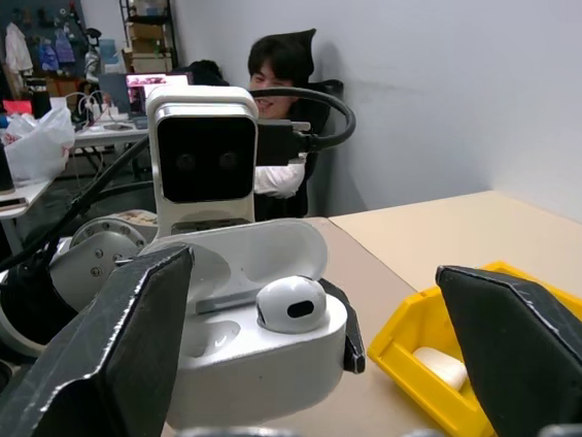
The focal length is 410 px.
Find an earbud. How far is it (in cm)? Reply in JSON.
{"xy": [291, 301], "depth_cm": 10.0}
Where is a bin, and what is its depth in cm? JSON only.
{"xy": [411, 380], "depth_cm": 32.5}
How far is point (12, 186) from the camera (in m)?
1.297
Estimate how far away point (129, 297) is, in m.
0.068
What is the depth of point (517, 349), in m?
0.072
